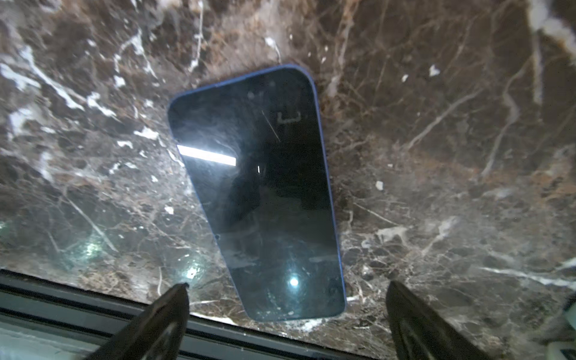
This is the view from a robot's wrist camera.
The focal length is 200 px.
Point to the blue phone.
(258, 187)
Give an estimate of the distance between pixel (89, 346) and pixel (297, 117).
25 cm
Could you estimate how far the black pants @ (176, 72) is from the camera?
I can't see the black pants here.
What distance is pixel (257, 148) from the camera at?
The camera is 10 cm from pixel (257, 148).
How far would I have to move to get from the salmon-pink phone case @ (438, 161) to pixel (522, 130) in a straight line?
I can't answer that: there isn't a salmon-pink phone case in the photo.
